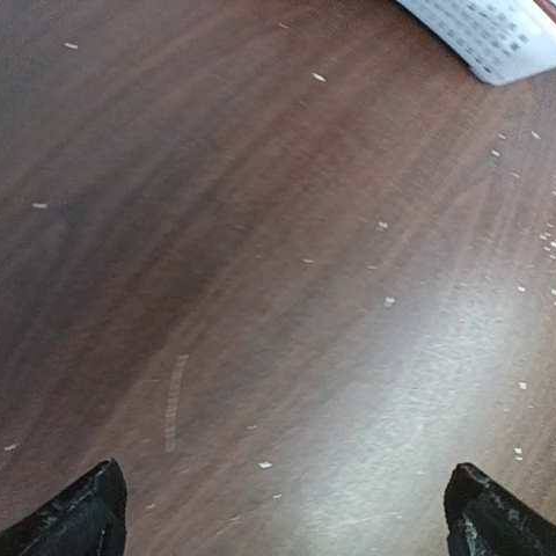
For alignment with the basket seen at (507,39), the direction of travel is right.
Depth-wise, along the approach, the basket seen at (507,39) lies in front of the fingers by 8.0 in.
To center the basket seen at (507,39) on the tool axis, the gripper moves 6.3 in to the right and 6.5 in up.
